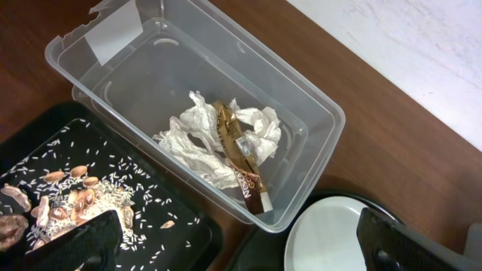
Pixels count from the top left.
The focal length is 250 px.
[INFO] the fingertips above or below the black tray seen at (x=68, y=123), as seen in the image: below
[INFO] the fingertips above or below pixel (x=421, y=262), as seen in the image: above
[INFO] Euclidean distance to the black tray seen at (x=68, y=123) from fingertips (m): 0.333
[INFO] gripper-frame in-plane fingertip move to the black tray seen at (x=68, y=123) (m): left by 0.234, then down by 0.057
